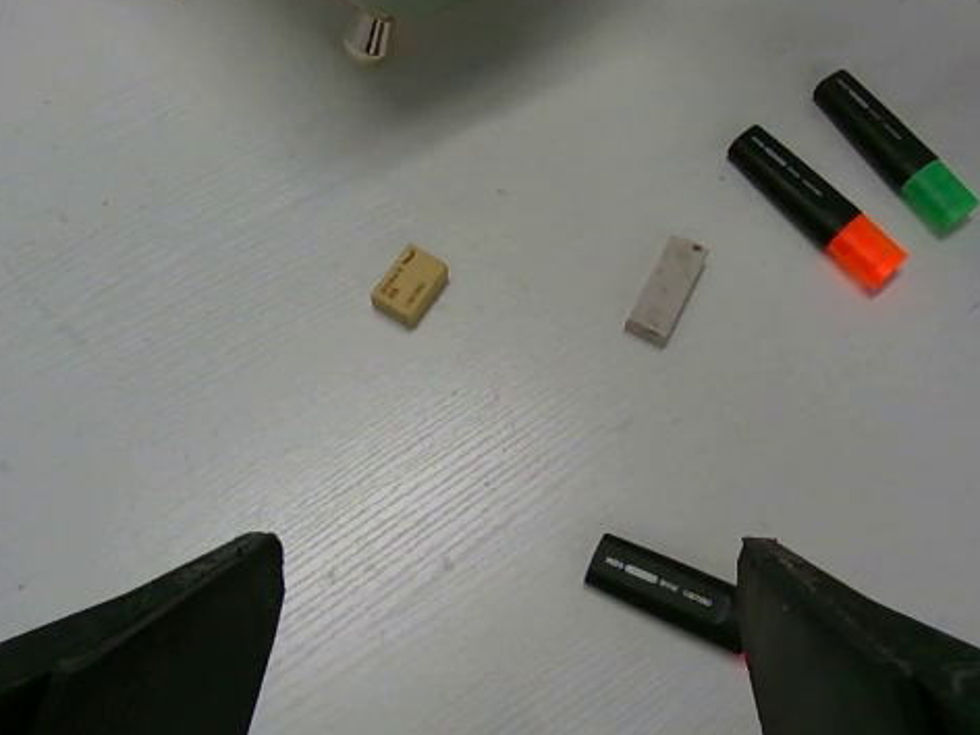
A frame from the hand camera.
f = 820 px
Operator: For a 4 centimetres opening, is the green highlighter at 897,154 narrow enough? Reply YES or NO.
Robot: YES
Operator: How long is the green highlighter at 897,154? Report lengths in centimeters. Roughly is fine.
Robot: Approximately 11 centimetres
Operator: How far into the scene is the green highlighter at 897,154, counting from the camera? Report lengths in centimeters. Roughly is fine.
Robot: Approximately 43 centimetres
